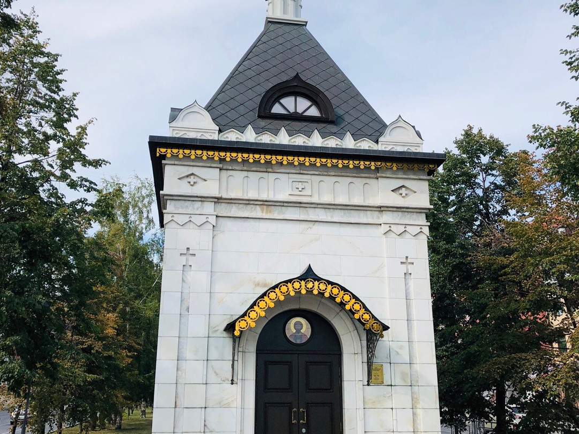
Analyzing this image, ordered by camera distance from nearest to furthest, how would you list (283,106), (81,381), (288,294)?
(288,294), (283,106), (81,381)

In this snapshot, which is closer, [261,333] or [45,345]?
[261,333]

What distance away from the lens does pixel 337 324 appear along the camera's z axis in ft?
34.8

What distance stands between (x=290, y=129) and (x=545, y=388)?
32.7ft

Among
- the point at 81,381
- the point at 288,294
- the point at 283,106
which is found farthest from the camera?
the point at 81,381

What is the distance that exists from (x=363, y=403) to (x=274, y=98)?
7.05 meters

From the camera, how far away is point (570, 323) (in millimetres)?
16114

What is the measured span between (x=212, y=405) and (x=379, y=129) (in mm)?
7159

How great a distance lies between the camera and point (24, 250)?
46.2ft

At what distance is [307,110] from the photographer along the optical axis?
12531mm

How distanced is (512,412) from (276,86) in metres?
14.3

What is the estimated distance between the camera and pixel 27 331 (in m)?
14.4

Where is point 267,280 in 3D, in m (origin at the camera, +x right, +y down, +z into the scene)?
(-0.44, 1.27, 10.54)

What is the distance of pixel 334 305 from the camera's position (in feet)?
34.7

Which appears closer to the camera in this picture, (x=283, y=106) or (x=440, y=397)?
(x=283, y=106)

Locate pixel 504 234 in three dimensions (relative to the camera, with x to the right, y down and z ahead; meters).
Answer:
(7.86, 0.64, 19.13)

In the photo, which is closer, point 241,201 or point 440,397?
point 241,201

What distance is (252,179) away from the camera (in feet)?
36.4

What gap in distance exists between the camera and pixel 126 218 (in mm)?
33651

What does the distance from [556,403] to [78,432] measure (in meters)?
25.3

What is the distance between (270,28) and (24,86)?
806 centimetres

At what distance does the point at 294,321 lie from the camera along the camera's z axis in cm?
1066

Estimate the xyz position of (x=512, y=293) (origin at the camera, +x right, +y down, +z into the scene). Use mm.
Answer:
(7300, 2511, 17176)
